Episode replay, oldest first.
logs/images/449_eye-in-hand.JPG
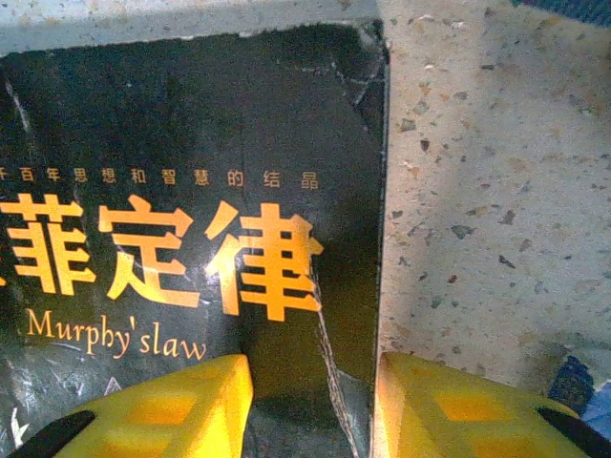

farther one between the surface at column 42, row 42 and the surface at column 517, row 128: the surface at column 42, row 42
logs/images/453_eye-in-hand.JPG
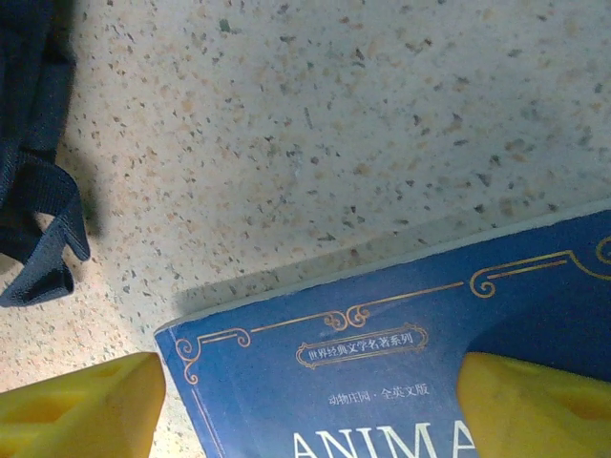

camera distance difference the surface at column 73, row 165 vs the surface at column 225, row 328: 0.033 m
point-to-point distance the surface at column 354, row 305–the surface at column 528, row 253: 0.043 m
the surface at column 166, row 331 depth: 0.130 m
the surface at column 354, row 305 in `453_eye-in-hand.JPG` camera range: 0.099 m
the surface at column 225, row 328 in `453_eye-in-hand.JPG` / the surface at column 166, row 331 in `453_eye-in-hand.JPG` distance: 0.026 m
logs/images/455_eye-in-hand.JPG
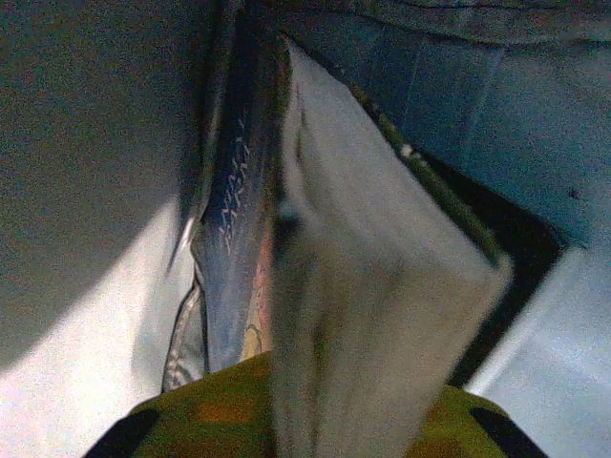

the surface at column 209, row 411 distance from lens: 0.065 m
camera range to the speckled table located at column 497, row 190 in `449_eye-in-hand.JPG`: 0.080 m
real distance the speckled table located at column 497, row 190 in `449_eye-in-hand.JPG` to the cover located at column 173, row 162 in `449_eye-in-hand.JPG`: 0.071 m
